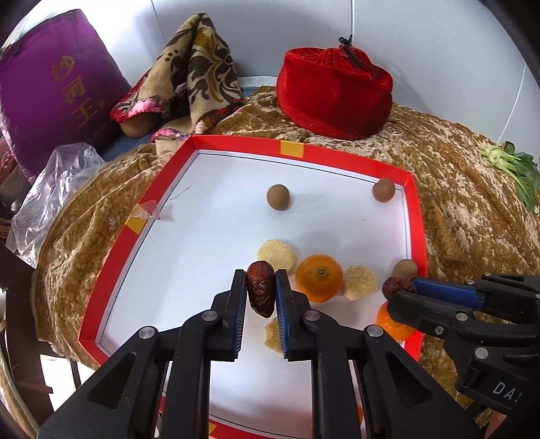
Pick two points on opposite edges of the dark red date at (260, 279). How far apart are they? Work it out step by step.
Actual span ≈ 3.1 cm
Edge pixels: (260, 260), (260, 315)
Span in pixels = 315 - 260 = 55 px
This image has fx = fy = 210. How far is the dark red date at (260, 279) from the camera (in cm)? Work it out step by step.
Depth = focal length * actual span / span in pixels = 210 * 3.1 / 55 = 11.8 cm
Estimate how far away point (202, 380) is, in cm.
4.7
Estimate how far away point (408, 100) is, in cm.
26.4
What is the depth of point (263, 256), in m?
0.150
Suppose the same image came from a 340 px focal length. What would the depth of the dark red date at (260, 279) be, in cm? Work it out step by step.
Depth = focal length * actual span / span in pixels = 340 * 3.1 / 55 = 19.2 cm
